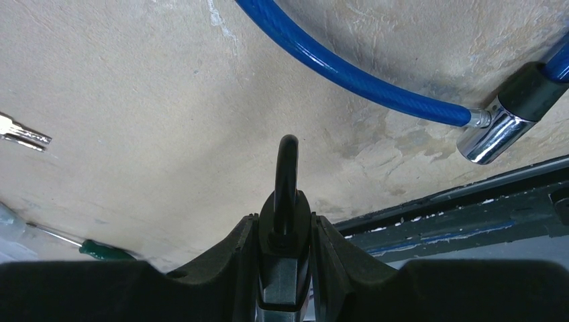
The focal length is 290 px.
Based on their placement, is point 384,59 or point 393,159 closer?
point 384,59

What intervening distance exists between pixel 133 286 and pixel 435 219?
33.0 centimetres

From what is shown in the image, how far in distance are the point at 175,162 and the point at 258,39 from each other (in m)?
0.14

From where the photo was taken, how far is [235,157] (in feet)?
0.77

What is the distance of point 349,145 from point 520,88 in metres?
0.10

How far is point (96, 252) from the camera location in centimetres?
42.7

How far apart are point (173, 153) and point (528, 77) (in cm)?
23.5

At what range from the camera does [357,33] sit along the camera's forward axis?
14.3 cm

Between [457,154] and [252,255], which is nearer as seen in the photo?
[252,255]

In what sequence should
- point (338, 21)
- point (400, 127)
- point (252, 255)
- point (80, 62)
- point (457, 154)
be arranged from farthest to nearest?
1. point (457, 154)
2. point (400, 127)
3. point (80, 62)
4. point (338, 21)
5. point (252, 255)

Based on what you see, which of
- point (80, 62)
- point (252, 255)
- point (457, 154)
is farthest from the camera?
point (457, 154)

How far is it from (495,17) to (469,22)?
11 millimetres

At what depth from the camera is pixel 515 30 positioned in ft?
0.45

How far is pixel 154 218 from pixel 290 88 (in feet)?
0.86

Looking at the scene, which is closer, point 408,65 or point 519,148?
point 408,65

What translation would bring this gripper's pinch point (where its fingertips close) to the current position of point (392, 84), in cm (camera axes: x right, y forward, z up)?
(5.6, 0.5, 6.8)

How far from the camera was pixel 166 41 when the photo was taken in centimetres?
15.0

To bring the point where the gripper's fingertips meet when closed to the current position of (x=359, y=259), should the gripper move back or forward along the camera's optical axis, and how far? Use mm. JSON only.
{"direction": "back", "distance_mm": 64}

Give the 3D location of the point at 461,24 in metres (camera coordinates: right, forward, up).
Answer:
(0.081, 0.137, 0.067)

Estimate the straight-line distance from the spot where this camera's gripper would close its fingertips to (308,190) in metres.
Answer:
0.13

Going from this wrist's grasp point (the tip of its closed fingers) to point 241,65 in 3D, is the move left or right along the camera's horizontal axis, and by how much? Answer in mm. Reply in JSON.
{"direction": "left", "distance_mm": 25}

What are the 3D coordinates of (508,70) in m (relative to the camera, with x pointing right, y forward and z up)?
(0.118, 0.156, 0.051)

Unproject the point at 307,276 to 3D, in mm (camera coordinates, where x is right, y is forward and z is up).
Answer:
(8, 136, -52)

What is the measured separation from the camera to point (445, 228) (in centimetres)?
32.3

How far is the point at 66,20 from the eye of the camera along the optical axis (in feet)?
0.47

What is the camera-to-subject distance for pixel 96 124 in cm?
20.8

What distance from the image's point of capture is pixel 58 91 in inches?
7.19
